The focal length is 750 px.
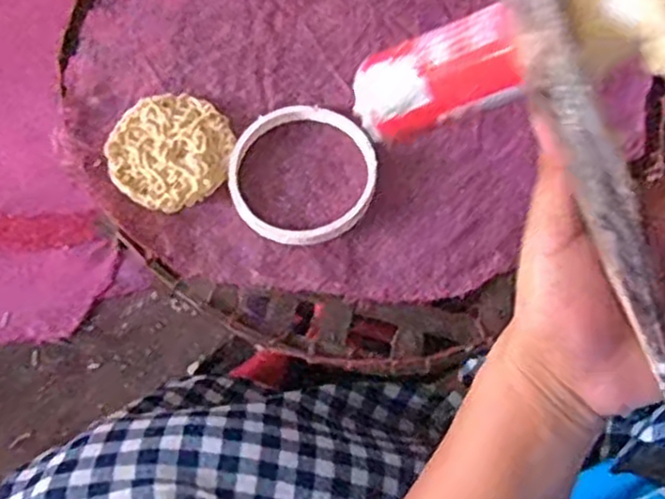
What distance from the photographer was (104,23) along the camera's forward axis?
1.603 ft

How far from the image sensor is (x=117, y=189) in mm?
440

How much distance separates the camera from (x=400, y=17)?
19.58 inches

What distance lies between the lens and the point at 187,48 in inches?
19.12

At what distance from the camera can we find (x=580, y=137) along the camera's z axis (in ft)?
0.811

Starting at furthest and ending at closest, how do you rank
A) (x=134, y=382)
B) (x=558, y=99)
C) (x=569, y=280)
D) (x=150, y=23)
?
(x=134, y=382) → (x=150, y=23) → (x=569, y=280) → (x=558, y=99)

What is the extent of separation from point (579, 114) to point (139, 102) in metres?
0.300

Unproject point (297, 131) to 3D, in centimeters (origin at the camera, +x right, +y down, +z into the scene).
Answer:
(-2.2, -7.3, 46.2)

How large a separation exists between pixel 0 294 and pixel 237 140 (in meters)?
0.308

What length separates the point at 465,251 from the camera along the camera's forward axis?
1.442ft

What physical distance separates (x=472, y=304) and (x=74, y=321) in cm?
36.4

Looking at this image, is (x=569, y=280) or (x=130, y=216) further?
(x=130, y=216)

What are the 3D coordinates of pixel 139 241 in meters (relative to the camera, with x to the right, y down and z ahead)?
(-0.112, -0.005, 0.430)

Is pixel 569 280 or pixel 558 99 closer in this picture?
pixel 558 99

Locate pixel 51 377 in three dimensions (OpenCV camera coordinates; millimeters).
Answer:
(-235, 107, 616)

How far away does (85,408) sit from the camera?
1.980 feet

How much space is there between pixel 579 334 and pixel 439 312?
13.8cm

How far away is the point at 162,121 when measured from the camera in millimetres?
457

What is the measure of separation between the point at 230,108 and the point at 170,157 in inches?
2.14

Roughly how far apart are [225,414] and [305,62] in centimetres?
23.0

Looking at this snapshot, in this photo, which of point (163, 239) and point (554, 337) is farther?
point (163, 239)

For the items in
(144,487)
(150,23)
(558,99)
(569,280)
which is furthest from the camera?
(150,23)

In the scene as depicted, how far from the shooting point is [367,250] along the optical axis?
435 mm
